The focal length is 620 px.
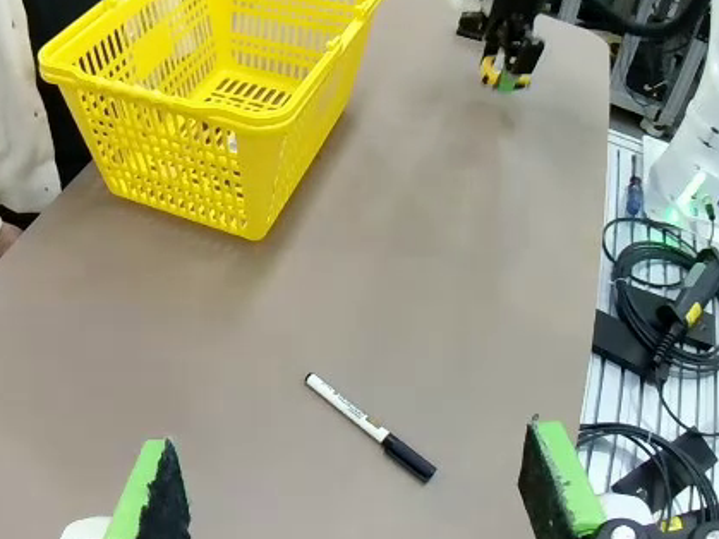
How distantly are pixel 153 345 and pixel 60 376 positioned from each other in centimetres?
9.1

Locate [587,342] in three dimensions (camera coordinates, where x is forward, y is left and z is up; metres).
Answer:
(0.599, -0.232, -0.074)

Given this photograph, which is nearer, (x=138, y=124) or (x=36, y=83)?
(x=138, y=124)

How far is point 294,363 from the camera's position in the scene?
0.549 m

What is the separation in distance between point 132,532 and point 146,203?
572 millimetres

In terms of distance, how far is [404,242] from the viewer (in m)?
0.657

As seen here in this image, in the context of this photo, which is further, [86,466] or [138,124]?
[138,124]

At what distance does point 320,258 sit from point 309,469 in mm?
225

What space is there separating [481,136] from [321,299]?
0.344 metres

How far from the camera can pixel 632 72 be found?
2.472 m

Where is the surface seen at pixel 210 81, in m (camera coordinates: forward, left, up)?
(0.789, 0.199, 0.252)

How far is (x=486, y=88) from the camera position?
86.8 cm

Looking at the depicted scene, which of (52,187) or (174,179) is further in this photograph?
(52,187)

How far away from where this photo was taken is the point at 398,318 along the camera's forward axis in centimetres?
59.3

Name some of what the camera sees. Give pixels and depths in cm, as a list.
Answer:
- white-barrelled marker (371,428): 51.0 cm

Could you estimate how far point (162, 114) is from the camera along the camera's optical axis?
497 millimetres

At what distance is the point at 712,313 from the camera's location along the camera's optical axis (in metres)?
0.826

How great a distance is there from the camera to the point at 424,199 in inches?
27.60
